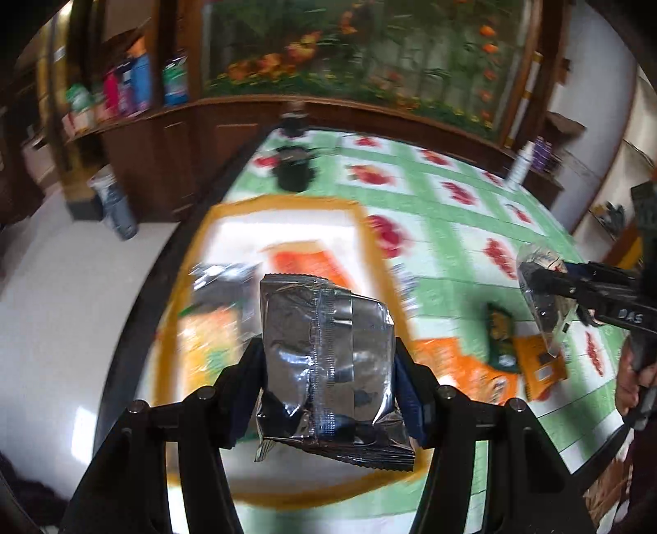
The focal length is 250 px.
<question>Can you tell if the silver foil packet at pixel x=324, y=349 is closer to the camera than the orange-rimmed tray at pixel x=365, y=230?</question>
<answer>Yep.</answer>
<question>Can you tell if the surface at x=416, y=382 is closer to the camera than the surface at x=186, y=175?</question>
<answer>Yep.</answer>
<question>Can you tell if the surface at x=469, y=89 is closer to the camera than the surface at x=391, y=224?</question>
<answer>Nope.</answer>
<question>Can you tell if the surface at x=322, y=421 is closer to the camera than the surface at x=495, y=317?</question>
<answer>Yep.</answer>
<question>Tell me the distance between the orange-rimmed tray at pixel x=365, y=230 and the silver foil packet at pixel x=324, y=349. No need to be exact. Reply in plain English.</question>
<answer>Straight-line distance, the orange-rimmed tray at pixel x=365, y=230 to the silver foil packet at pixel x=324, y=349: 21cm.</answer>
